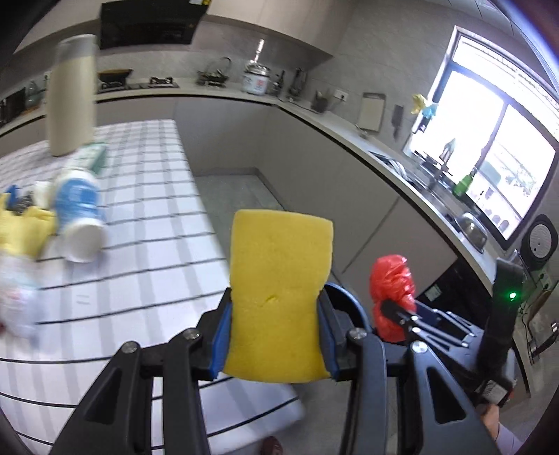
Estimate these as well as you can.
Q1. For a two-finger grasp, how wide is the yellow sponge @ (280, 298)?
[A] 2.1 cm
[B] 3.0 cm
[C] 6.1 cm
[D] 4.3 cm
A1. [D] 4.3 cm

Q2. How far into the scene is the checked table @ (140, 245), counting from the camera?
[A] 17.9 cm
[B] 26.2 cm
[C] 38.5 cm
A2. [A] 17.9 cm

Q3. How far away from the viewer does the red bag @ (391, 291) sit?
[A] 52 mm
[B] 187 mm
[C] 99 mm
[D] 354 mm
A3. [B] 187 mm

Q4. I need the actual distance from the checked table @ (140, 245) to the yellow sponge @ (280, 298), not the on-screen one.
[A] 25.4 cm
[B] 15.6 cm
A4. [B] 15.6 cm

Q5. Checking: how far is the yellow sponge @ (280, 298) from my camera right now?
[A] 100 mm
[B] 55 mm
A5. [A] 100 mm

